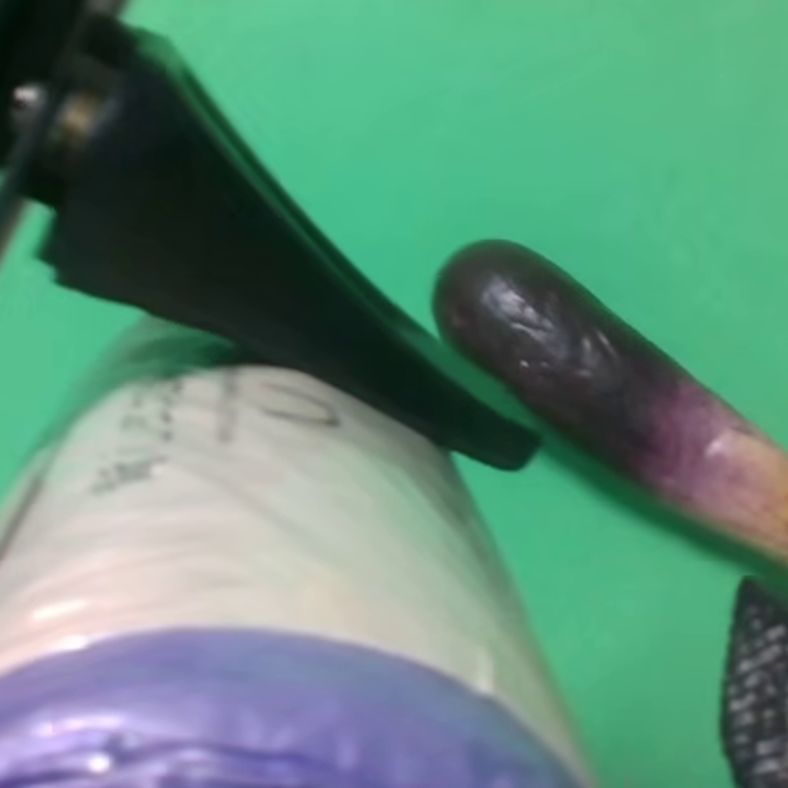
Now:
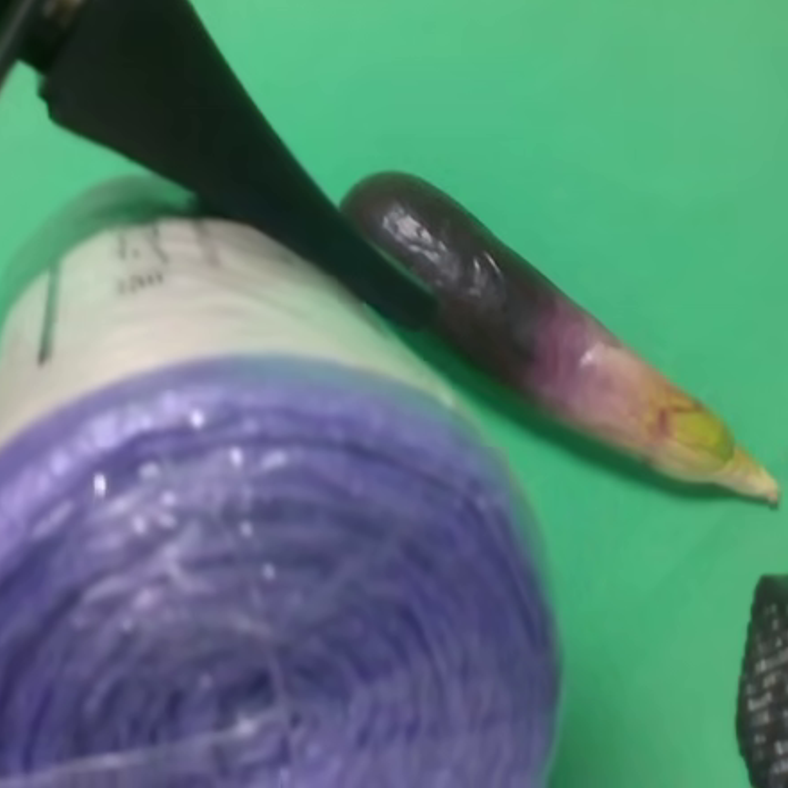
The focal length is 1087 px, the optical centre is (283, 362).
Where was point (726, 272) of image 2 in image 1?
out of view
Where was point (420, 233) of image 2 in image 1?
[524, 309]
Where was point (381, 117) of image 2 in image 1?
[483, 180]
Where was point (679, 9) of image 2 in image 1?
out of view
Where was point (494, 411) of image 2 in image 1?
[609, 498]
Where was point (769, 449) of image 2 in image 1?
out of view
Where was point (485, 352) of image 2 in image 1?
[597, 439]
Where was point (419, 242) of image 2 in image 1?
[522, 319]
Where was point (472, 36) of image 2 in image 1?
[581, 92]
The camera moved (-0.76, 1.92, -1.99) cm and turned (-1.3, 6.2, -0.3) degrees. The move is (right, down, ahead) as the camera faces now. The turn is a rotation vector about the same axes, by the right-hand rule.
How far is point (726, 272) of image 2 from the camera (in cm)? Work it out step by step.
Match in image 1: out of view, so can't triangulate
Depth by eye ~ 37.7 cm
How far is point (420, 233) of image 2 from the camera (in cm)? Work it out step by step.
Match in image 1: (524, 309)
Lens distortion: small
Without the rotation = (524, 309) rotated by (1.3, -6.2, 0.3) degrees = (404, 286)
Disparity in y = 286 - 233 = 53 px
Pixels from centre = 286 - 362 = -76 px
Depth = (focal length * move down - pixels from centre * move ahead) / disparity = (1087 * 1.92 - (-76) * (-1.99)) / 53 = (2087.04 - 151.24) / 53 = 1935.8 / 53 = 36.5 cm
